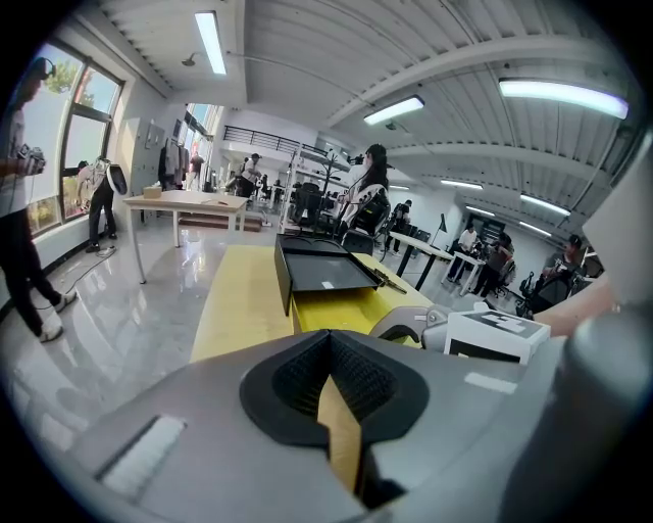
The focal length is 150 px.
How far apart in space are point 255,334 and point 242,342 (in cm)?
6.8

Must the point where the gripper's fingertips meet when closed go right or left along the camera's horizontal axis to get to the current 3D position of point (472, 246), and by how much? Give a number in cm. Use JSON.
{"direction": "right", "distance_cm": 906.4}

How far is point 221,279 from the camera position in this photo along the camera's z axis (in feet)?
2.761

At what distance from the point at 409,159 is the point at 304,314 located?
1356.6 cm

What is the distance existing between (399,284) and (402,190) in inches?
639.75

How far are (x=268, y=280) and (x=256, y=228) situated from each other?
8.184 m

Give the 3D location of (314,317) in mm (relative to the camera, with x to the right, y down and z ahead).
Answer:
(-84, 301, 747)

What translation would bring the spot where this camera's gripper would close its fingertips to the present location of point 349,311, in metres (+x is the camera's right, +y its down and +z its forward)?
(0.094, 0.249, 0.732)

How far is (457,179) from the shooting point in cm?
983.4

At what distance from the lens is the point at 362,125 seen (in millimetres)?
7402

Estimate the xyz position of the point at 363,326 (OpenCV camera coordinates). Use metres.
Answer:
(0.171, 0.364, 0.766)

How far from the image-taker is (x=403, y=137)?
7533 mm

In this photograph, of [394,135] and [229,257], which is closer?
[229,257]

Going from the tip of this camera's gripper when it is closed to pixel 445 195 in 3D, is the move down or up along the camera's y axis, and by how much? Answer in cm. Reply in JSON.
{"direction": "up", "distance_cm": 625.1}

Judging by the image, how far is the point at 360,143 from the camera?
9.748 m

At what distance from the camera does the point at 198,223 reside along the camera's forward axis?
21.232ft

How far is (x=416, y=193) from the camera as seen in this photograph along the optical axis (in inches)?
546.53

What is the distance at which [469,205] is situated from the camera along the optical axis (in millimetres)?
12405

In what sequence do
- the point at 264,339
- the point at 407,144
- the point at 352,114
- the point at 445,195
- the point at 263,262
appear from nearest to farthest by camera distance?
the point at 264,339, the point at 263,262, the point at 352,114, the point at 407,144, the point at 445,195

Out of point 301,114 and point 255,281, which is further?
point 301,114

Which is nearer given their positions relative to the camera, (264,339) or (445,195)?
(264,339)

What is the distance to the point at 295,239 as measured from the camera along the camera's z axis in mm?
1172

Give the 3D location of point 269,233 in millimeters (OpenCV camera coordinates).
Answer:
(-3389, -1338, 8106)

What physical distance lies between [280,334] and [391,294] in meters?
0.900

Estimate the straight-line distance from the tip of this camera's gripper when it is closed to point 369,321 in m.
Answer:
0.790

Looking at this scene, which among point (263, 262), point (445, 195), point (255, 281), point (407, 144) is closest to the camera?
point (255, 281)

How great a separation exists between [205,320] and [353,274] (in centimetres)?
84.1
